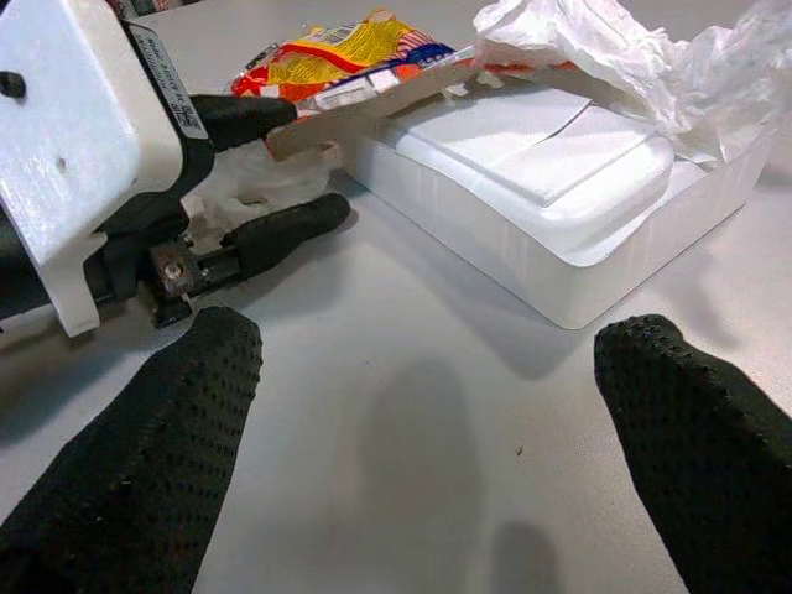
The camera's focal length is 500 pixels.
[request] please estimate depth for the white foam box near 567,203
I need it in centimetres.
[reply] 15 centimetres.
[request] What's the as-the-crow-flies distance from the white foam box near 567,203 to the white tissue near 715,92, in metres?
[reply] 0.06 metres.
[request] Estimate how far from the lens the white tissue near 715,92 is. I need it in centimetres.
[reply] 16 centimetres.
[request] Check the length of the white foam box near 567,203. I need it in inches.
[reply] 6 inches.
